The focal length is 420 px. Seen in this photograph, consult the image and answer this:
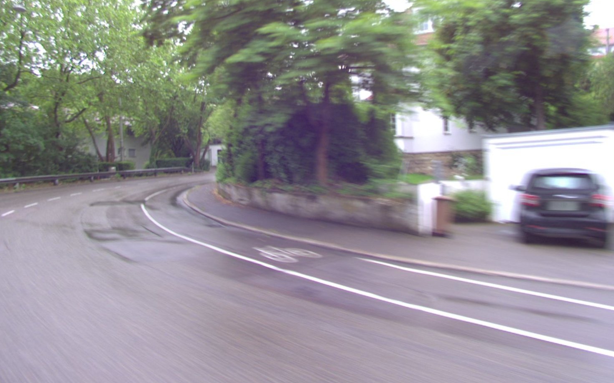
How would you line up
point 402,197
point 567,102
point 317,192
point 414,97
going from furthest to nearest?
1. point 567,102
2. point 414,97
3. point 317,192
4. point 402,197

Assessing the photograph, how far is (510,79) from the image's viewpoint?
53.3ft

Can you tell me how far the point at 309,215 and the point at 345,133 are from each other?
2.85 meters

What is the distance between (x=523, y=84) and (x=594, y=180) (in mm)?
11514

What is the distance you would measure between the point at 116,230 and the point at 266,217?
4.25 metres

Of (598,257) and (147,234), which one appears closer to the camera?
(598,257)

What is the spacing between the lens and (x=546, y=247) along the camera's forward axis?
856 cm

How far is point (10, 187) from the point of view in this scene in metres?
27.2

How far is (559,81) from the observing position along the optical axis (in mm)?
16807

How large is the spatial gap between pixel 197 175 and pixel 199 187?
2103cm

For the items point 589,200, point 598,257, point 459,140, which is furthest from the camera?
point 459,140

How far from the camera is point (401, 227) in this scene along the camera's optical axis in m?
9.87

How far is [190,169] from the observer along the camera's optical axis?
1917 inches

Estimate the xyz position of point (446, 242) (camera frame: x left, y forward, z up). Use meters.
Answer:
(-2.83, 8.78, -1.01)

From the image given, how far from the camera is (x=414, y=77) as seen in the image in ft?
36.1

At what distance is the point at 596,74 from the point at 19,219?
22729 mm

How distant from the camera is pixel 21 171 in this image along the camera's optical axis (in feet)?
94.9

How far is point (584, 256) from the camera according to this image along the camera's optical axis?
7.51m

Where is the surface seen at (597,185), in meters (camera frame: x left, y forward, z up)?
(-5.61, 8.45, 0.12)

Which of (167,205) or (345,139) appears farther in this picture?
(167,205)

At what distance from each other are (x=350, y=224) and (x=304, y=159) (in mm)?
2800

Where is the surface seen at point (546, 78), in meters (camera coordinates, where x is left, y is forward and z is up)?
(-9.98, 17.88, 4.61)
